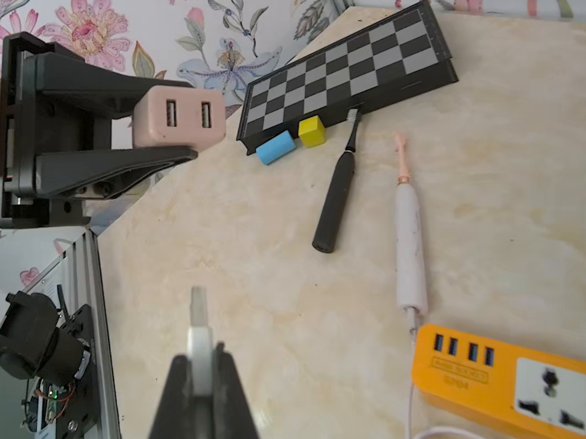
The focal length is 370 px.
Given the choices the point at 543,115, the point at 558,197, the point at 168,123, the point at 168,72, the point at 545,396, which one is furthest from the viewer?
the point at 168,72

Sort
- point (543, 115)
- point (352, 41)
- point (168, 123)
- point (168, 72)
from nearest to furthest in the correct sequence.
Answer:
point (168, 123) < point (543, 115) < point (352, 41) < point (168, 72)

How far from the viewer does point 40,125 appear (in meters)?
0.158

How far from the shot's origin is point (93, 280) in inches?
24.66

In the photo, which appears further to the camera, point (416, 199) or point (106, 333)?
point (106, 333)

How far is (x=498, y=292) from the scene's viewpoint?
14.55 inches

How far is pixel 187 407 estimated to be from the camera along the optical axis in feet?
0.259

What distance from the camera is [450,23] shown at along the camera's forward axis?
591mm

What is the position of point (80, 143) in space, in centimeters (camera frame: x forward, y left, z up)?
(18.7, 12.2, 4.0)

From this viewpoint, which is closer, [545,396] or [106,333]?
[545,396]

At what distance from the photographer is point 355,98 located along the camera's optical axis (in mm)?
538

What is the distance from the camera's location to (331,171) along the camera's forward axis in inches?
20.73

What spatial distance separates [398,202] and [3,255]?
766 mm

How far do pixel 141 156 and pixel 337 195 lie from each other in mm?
331

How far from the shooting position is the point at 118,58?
24.65 inches

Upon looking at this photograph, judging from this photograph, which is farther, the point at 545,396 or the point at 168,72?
the point at 168,72

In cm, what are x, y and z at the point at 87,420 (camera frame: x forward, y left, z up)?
(45.3, 26.5, -24.3)

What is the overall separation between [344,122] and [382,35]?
143 mm

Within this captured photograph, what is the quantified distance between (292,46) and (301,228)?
0.487m

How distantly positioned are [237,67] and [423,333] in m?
0.618

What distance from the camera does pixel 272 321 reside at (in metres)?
0.437

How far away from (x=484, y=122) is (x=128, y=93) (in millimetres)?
421

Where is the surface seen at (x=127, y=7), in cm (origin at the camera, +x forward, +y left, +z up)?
(59.6, 30.3, 36.9)
